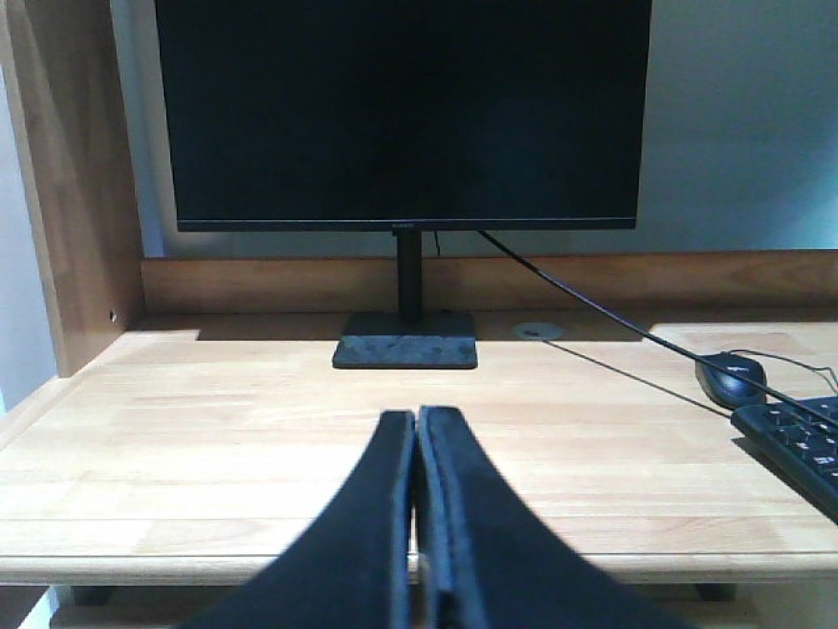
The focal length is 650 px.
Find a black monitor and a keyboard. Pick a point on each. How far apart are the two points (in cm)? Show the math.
Black monitor: at (405, 110), depth ≈ 73.7 cm
Keyboard: at (796, 444), depth ≈ 55.0 cm
Gap across the image ≈ 47.4 cm
Depth gap = 73.7 − 55.0 = 18.7 cm
Straight-line distance = √(gap across the image² + depth gap²) = √(47.4² + 18.7²) = 51.0 cm
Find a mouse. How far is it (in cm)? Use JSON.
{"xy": [729, 378], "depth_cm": 69.1}
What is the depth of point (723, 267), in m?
0.951
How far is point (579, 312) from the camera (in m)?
0.959
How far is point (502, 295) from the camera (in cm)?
95.5
